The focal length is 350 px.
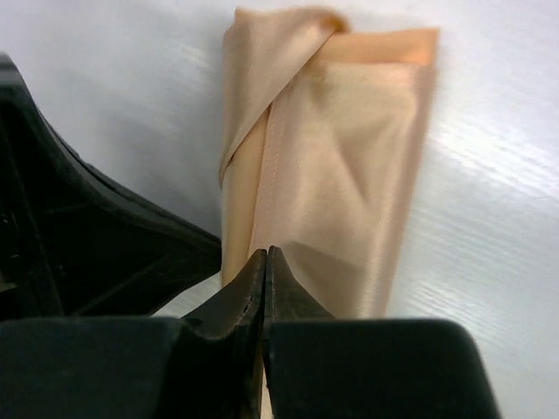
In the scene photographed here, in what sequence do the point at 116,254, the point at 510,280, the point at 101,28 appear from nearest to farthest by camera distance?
the point at 116,254 → the point at 510,280 → the point at 101,28

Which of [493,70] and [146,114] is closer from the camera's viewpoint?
[493,70]

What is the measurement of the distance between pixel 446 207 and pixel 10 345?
162 millimetres

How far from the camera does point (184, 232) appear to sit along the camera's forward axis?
156mm

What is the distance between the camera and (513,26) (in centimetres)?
14.0

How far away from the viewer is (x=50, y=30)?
0.613ft

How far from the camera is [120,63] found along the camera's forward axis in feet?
0.596

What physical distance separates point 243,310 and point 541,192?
5.59 inches

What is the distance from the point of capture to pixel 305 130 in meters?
0.159

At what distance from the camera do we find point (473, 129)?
150mm

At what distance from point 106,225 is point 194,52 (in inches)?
3.86

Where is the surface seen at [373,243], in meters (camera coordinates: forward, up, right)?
(0.161, -0.016, 0.043)

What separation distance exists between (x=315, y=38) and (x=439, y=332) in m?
0.137

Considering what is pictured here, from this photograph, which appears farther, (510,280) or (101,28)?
(101,28)

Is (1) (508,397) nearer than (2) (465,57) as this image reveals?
No

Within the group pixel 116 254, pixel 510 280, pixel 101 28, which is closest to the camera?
pixel 116 254

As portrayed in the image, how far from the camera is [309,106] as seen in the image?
0.513ft

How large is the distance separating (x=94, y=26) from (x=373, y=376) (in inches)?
8.44

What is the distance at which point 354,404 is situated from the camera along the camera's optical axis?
0.095ft

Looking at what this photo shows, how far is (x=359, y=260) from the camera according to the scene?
16.4 cm

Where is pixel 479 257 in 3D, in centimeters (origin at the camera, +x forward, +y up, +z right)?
(15.9, -2.2, 9.2)

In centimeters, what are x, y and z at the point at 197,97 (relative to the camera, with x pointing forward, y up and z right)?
(17.6, 5.6, -4.1)

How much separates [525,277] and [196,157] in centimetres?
16.7
